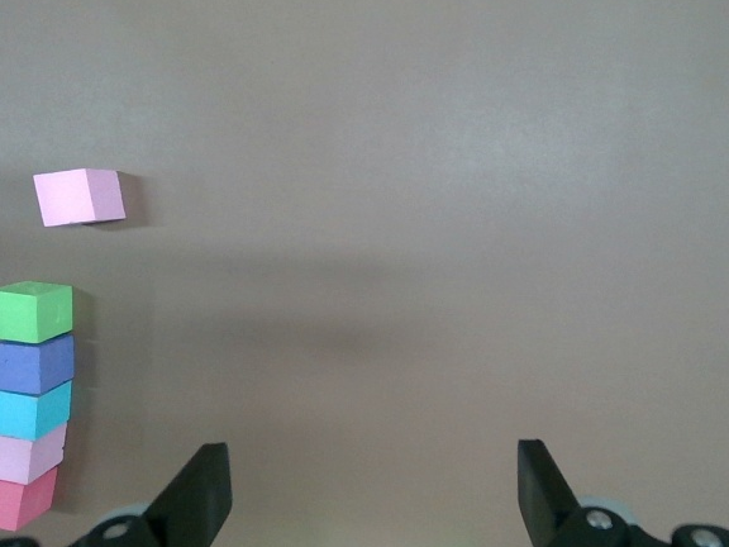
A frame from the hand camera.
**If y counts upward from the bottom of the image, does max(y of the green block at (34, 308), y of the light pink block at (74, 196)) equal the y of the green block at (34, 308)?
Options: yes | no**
no

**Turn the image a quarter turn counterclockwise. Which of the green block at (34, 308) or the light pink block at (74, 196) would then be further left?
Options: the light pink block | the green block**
the light pink block

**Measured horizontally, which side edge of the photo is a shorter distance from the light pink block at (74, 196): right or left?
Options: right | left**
left

